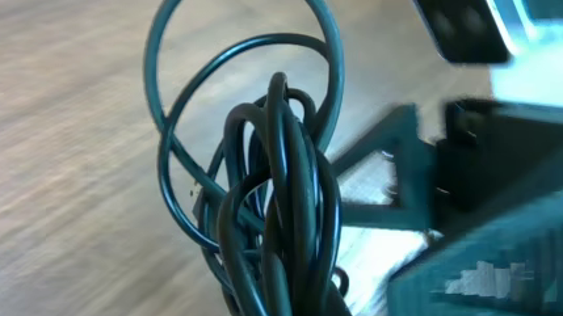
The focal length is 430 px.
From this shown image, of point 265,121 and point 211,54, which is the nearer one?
point 265,121

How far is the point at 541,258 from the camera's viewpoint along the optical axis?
113 millimetres

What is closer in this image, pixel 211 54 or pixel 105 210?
pixel 105 210

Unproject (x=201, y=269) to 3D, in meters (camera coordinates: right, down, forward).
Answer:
(-0.053, 0.074, 0.286)

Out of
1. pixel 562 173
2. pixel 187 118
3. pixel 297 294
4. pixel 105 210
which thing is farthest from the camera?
pixel 187 118

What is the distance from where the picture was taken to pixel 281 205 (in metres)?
0.089

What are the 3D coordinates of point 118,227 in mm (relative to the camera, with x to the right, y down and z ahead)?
(-100, 43, 268)

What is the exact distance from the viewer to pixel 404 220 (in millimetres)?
207

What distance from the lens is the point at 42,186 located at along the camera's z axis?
0.253 m

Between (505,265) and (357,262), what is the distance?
0.798 feet

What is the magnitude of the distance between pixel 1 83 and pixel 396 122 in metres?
0.229

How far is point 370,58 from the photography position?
42.4cm

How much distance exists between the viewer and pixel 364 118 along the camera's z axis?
39.6cm

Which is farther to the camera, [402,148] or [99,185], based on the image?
[99,185]

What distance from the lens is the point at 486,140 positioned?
167 mm

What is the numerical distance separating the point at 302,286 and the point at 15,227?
22.0cm

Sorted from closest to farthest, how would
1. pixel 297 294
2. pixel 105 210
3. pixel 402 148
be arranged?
1. pixel 297 294
2. pixel 402 148
3. pixel 105 210

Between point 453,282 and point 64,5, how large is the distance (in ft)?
0.957

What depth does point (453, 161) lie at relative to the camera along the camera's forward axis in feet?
0.630

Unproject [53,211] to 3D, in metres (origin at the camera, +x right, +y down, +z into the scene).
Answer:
(-0.133, 0.031, 0.253)

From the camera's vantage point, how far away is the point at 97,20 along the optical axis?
0.295m

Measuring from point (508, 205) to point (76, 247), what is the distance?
233mm
